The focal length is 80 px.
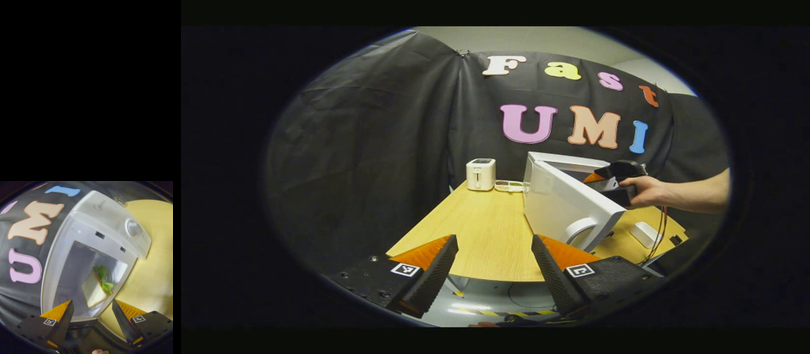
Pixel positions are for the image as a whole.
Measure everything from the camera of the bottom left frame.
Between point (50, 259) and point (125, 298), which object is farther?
point (125, 298)

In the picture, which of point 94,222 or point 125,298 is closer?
point 94,222

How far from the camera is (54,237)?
17.06 inches

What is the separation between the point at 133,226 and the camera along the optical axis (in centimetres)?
11.7

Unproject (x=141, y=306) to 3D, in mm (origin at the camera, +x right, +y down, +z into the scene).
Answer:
(165, 132, 157)

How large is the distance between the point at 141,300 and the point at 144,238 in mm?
206

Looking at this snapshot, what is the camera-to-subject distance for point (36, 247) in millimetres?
415

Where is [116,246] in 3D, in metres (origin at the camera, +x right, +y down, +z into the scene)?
(0.070, -0.056, 0.164)

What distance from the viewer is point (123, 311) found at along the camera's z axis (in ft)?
0.28

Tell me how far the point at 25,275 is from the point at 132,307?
66.3cm

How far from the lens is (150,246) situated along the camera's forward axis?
183mm

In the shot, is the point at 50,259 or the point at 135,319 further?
the point at 50,259

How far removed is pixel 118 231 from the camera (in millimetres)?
120

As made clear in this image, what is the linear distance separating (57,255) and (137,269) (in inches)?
9.46

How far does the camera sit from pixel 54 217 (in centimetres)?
36.3

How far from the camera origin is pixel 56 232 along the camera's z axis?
0.42 metres

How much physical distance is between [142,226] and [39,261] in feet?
1.92
